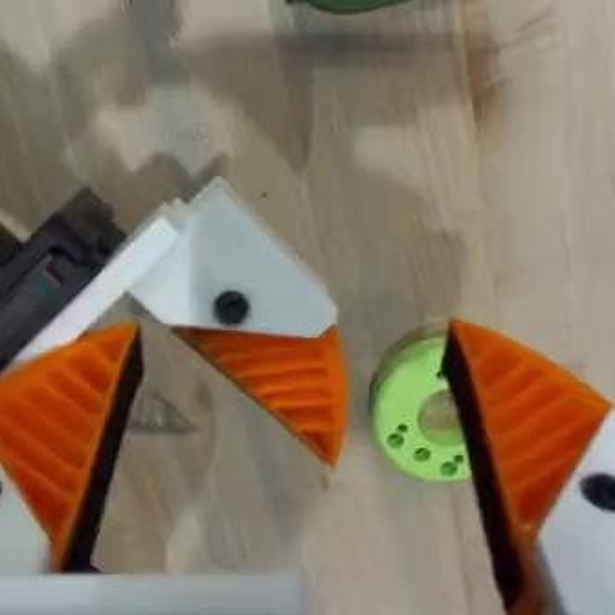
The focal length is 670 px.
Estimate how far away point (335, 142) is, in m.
0.351
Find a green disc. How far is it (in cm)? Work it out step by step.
Pixel: (415, 415)
Opposite edges: (401, 341), (427, 480)
Size in pixels = √((427 - 401)² + (480 - 341)²) = 141 px
Physical size ≈ 8.5 cm
Depth = focal length · physical size / size in pixels = 670 · 8.5 / 141 = 40.4 cm
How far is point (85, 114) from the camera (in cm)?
34.5
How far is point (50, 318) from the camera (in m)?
0.178
